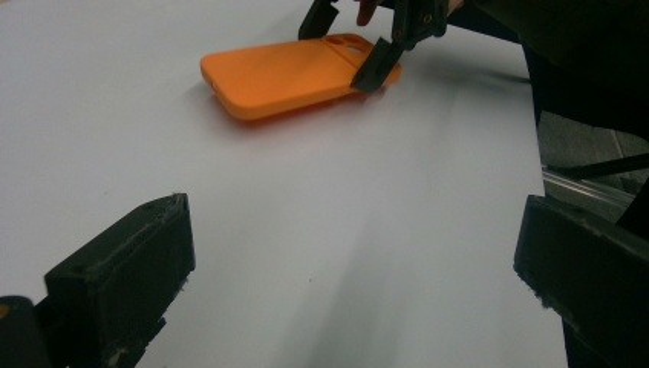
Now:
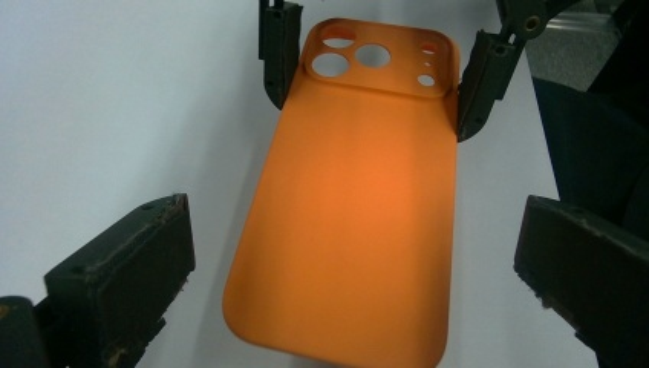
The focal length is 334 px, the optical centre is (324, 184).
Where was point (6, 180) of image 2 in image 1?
[63, 117]
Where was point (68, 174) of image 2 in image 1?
[113, 127]
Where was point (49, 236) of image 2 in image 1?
[73, 166]
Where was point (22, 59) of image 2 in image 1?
[121, 47]
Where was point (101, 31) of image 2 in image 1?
[189, 46]
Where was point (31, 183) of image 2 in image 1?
[81, 125]
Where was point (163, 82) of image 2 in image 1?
hidden
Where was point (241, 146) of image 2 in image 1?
[266, 151]
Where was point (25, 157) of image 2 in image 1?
[86, 106]
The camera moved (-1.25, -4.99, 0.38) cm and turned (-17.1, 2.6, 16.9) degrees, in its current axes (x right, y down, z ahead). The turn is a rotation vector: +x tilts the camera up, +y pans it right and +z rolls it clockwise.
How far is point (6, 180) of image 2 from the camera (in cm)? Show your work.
In image 1: (63, 117)
Lens distortion: small
With the camera's turn undone = (63, 117) rotated by (17.1, -2.6, -16.9) degrees = (-8, 95)
Disparity in y = 95 - 180 = -85 px
Pixels from centre = 95 - 184 = -89 px
Depth = (focal length * move down - pixels from centre * move ahead) / disparity = (334 * (-4.99) - (-89) * 0.38) / (-85) = (-1666.66 - (-33.82)) / (-85) = -1632.84 / (-85) = 19.2 cm
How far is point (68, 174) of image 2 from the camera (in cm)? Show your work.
In image 1: (113, 127)
Lens distortion: small
With the camera's turn undone = (113, 127) rotated by (17.1, -2.6, -16.9) degrees = (51, 90)
Disparity in y = 90 - 174 = -84 px
Pixels from centre = 90 - 184 = -94 px
Depth = (focal length * move down - pixels from centre * move ahead) / disparity = (334 * (-4.99) - (-94) * 0.38) / (-84) = (-1666.66 - (-35.72)) / (-84) = -1630.94 / (-84) = 19.4 cm
